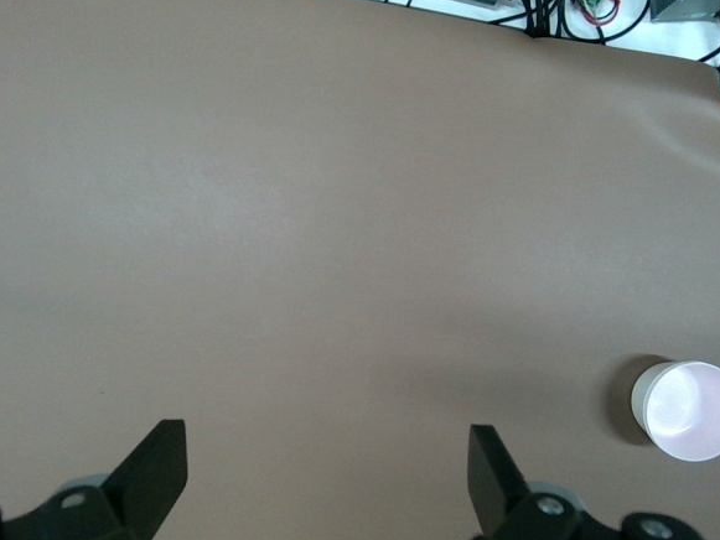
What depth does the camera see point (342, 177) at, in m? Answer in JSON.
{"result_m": 0.603}

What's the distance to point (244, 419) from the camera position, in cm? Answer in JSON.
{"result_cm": 60.5}

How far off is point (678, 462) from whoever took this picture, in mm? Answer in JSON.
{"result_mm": 616}

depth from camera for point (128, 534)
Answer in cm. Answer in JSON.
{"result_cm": 8.6}

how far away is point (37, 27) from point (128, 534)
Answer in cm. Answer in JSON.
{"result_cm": 71.2}

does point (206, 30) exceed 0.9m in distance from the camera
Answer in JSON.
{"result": false}

